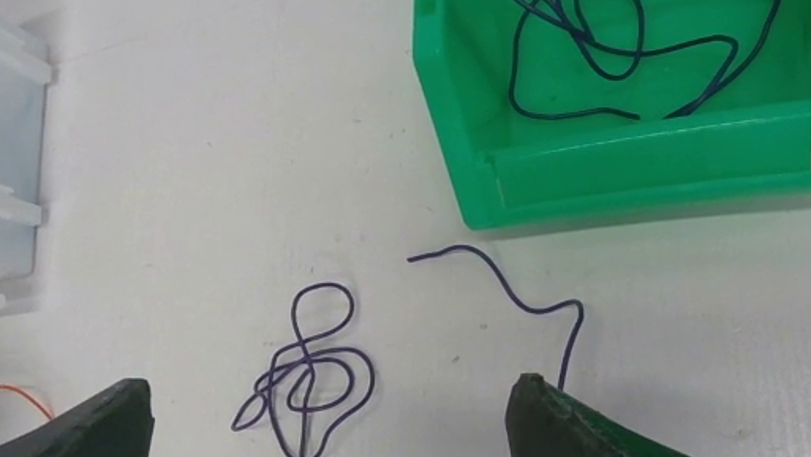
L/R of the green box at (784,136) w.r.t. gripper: Right
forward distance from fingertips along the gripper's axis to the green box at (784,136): 3.1 inches
